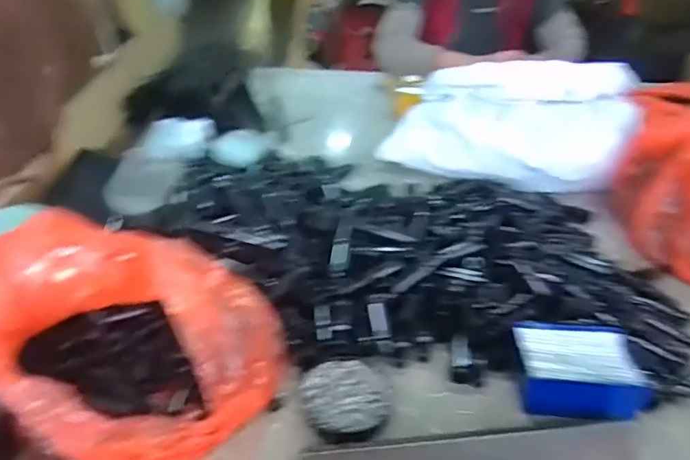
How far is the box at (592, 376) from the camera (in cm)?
52.6
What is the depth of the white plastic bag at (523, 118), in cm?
86.3
